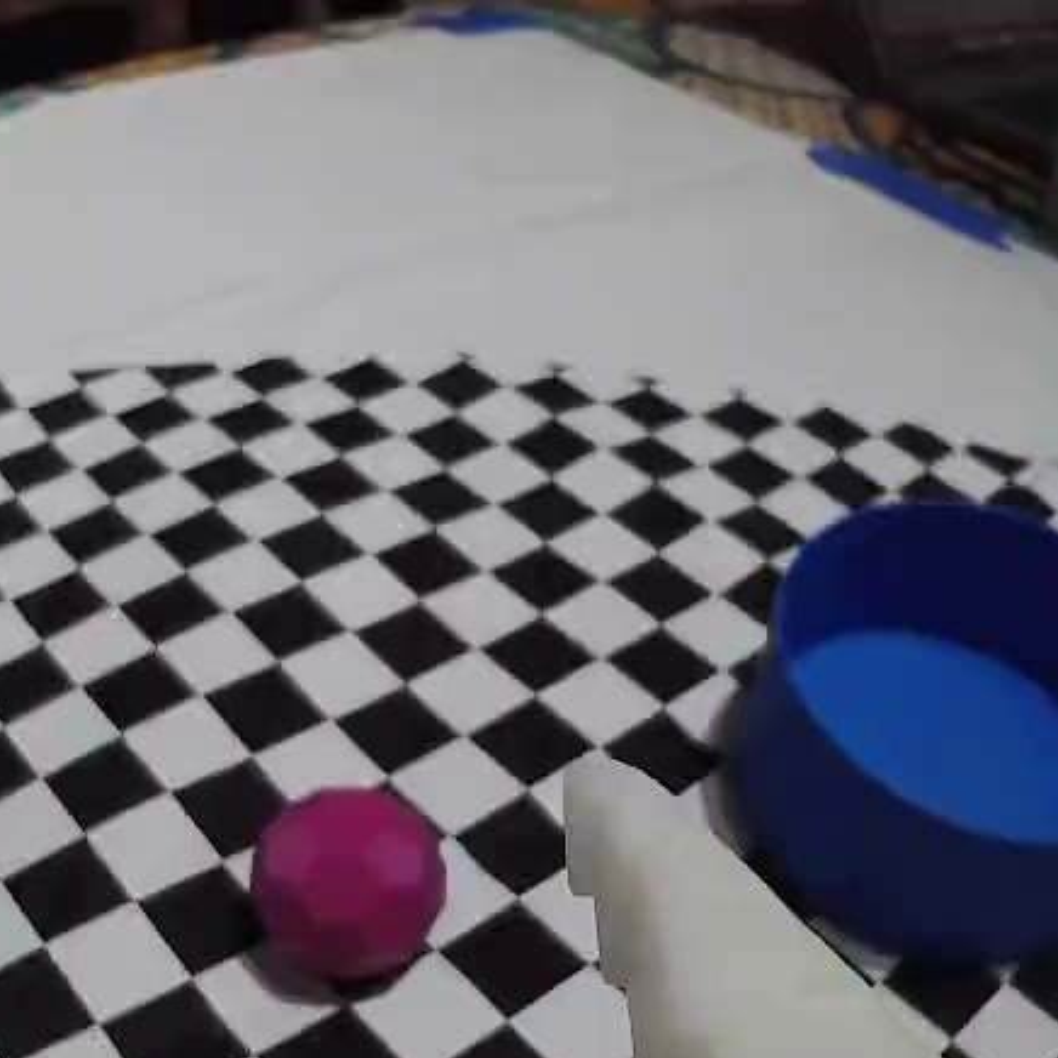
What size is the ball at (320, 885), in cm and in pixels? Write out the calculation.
Actual span ≈ 3.3 cm
Opposite edges: (251, 885), (445, 885)
Span in pixels = 445 - 251 = 194 px
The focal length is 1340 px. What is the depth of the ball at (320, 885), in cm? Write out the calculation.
Depth = focal length · actual span / span in pixels = 1340 · 3.3 / 194 = 22.8 cm
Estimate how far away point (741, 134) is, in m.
0.608
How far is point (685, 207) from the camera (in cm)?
52.4
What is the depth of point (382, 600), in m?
0.315
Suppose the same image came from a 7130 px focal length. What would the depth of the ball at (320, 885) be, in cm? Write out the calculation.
Depth = focal length · actual span / span in pixels = 7130 · 3.3 / 194 = 121.3 cm
